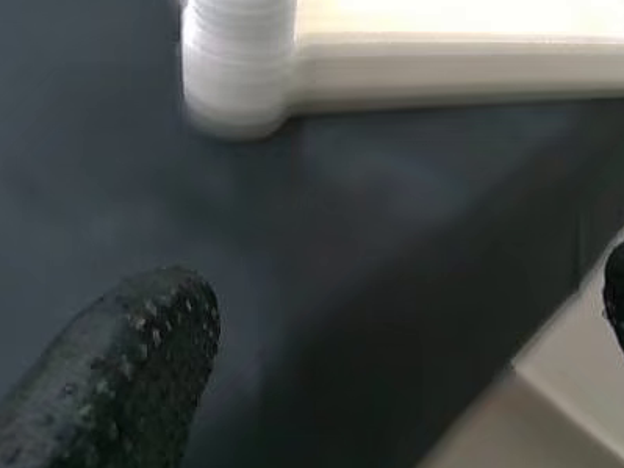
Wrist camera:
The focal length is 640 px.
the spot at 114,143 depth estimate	0.28 meters.
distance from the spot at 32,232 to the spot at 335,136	0.14 meters.
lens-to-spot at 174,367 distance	0.08 meters.
